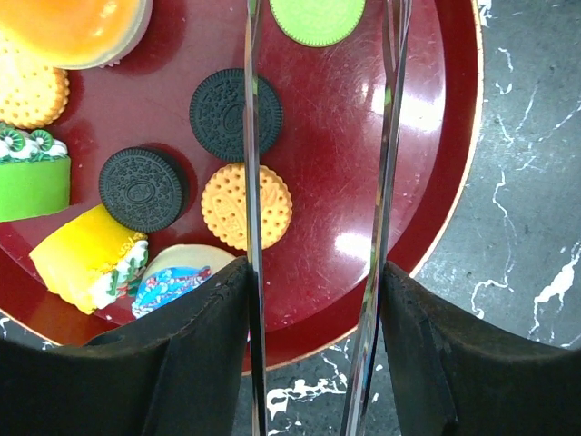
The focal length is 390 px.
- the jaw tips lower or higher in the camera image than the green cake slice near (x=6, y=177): lower
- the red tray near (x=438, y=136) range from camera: 0.20 metres
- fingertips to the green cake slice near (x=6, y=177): 0.15 metres
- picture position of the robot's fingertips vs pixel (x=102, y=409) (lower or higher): higher
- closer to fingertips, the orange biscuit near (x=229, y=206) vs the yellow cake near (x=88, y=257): the orange biscuit
